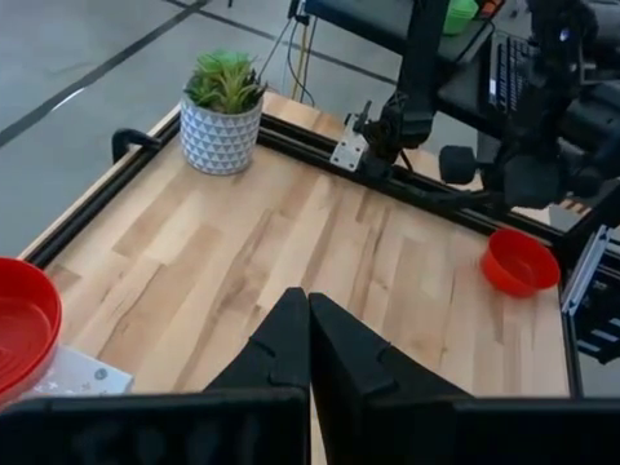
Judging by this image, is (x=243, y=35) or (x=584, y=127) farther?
(x=243, y=35)

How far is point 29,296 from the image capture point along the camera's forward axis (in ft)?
1.110

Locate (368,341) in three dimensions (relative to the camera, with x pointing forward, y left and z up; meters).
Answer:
(0.077, -0.011, -0.020)

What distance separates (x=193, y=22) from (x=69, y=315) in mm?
2878

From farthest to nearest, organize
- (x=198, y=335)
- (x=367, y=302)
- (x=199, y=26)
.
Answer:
1. (x=199, y=26)
2. (x=367, y=302)
3. (x=198, y=335)

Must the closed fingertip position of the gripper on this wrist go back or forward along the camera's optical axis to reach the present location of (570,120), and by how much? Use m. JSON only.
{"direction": "forward", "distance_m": 0.345}

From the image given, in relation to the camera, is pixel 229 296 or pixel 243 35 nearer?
pixel 229 296

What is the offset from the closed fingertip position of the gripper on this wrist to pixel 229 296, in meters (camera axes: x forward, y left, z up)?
(0.458, 0.112, -0.068)

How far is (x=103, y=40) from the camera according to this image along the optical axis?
2.457 m

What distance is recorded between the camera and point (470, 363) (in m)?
0.598

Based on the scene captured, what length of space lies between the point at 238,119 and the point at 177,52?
7.412ft

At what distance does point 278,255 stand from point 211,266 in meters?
0.105

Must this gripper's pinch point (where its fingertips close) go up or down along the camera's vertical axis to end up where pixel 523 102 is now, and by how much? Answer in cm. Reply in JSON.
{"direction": "up", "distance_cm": 16.5}

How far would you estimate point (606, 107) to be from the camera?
0.433 m

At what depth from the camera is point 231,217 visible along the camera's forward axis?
2.171 ft

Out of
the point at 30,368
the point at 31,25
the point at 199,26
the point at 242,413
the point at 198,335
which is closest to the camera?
the point at 242,413

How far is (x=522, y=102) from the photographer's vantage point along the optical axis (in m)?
0.489

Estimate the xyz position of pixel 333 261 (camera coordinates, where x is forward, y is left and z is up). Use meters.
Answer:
(0.657, -0.036, -0.045)

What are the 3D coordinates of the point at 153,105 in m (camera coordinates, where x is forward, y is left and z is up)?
(2.160, 0.836, 0.677)

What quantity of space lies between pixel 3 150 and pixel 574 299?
2.097 metres

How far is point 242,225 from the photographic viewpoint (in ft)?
2.156

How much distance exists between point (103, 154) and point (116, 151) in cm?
132.2

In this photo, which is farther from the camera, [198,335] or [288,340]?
[198,335]

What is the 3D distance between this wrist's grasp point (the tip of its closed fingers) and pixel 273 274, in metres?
0.506

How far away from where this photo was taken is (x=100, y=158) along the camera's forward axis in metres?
1.827

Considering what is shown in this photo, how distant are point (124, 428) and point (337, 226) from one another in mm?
676

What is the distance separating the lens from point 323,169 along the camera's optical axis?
31.21 inches
